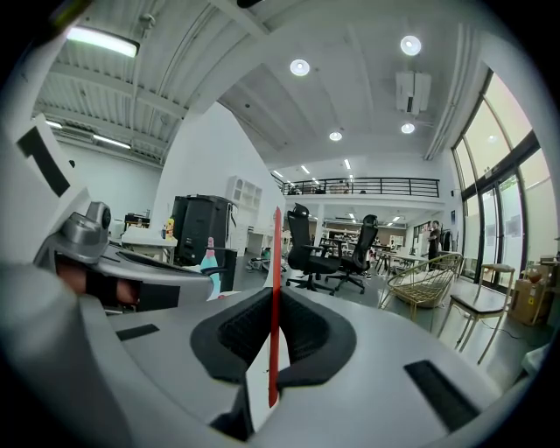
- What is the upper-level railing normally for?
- Stopping people from falling
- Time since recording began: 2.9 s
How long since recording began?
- Recording began 2.9 seconds ago.
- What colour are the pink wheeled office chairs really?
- Black
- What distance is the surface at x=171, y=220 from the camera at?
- Close to 3.3 ft.
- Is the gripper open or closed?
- It looks closed
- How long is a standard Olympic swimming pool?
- An Olympic swimming pool is 50 metres long.
